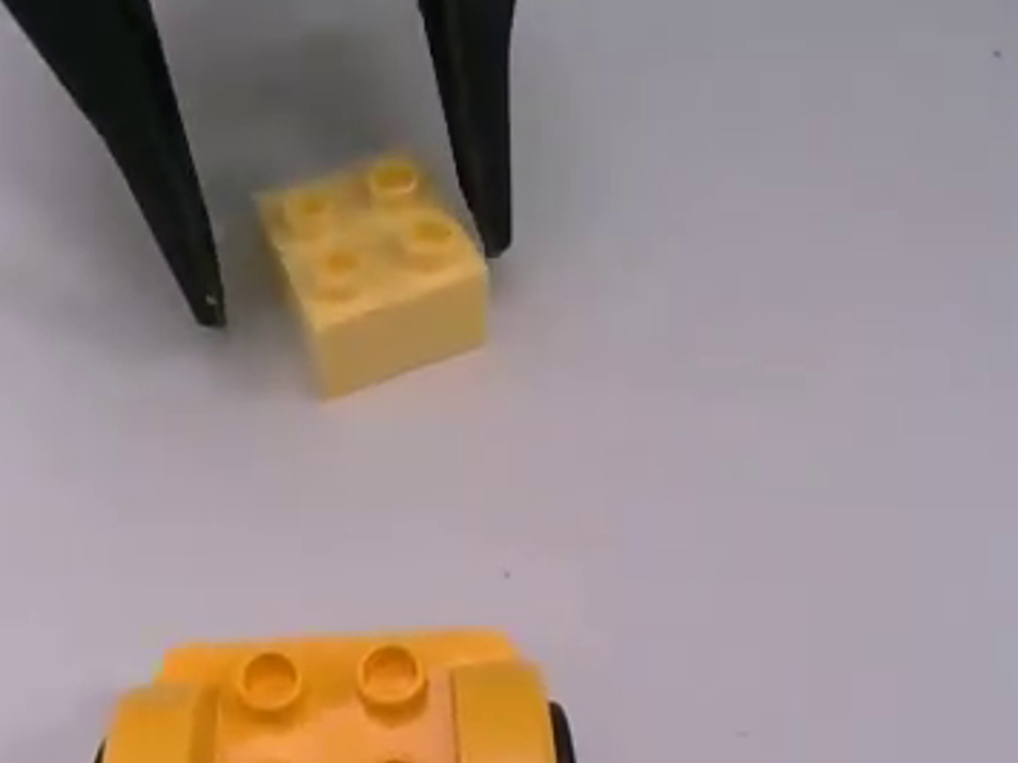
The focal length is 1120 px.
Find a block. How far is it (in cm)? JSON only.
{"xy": [382, 268], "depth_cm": 19.2}
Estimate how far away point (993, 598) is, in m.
0.172
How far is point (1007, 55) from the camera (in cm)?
23.7
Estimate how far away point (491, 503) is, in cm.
18.8
